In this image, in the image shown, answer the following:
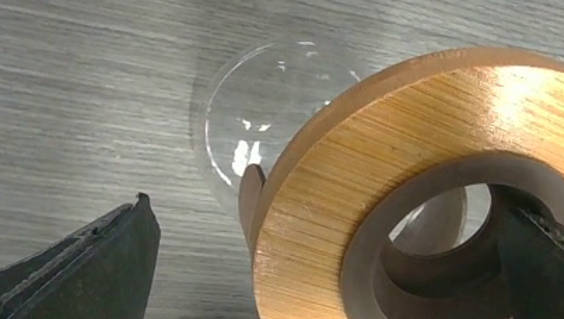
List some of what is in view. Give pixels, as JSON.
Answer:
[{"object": "wood-collared glass dripper", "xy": [451, 224]}]

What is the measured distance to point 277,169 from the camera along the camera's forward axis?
13.2 cm

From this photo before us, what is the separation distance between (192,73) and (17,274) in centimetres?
17.4

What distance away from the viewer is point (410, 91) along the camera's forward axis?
0.121m

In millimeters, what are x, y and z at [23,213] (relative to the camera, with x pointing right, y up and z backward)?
(-110, -23, -273)

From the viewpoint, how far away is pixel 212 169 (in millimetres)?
283

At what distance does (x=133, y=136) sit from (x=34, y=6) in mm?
65

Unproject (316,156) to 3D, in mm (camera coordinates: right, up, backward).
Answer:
(8, 1, -125)

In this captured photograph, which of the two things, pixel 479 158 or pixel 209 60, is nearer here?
pixel 479 158

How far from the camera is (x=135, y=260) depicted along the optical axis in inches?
5.37

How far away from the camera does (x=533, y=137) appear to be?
0.423ft

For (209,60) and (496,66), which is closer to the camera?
(496,66)

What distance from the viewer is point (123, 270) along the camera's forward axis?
5.05 inches

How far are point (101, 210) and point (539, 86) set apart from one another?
209 millimetres

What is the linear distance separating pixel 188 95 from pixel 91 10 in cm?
5.2

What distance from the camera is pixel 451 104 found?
0.123 m

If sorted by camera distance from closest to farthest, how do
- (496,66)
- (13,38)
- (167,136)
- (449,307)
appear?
(496,66)
(449,307)
(13,38)
(167,136)

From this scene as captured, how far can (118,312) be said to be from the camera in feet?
0.410
